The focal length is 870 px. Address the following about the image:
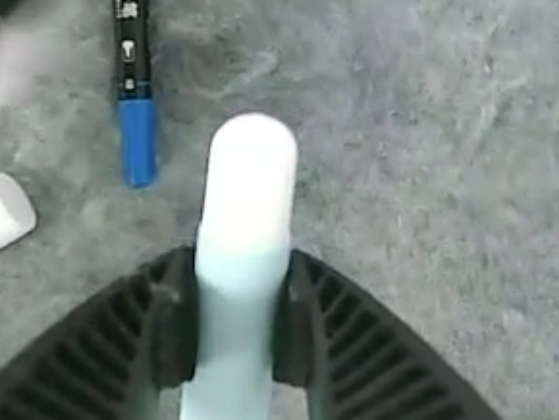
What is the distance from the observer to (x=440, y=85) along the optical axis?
0.830 feet

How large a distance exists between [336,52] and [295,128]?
0.084 ft

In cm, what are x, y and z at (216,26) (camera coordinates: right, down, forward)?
(-1.9, -5.6, 25.9)

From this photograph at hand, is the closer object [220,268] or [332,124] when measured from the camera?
[220,268]

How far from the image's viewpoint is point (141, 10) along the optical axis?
0.845ft

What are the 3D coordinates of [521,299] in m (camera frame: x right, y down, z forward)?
(0.071, 0.026, 0.256)

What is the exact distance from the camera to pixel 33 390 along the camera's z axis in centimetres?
10.0

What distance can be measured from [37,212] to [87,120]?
33 mm

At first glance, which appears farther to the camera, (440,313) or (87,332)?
(440,313)

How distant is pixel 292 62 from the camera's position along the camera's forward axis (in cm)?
25.7

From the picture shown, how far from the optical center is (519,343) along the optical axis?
0.258 meters

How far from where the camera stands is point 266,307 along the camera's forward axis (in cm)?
13.1

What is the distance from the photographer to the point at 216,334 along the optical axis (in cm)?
13.2

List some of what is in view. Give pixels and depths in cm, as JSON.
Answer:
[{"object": "blue-and-black marker pen", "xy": [132, 37], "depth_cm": 25.7}, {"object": "pale-blue flat stick", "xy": [245, 183], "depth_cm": 12.4}]

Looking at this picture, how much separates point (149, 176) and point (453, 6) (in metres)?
0.104

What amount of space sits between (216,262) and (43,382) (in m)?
0.034

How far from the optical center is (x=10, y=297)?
0.902ft
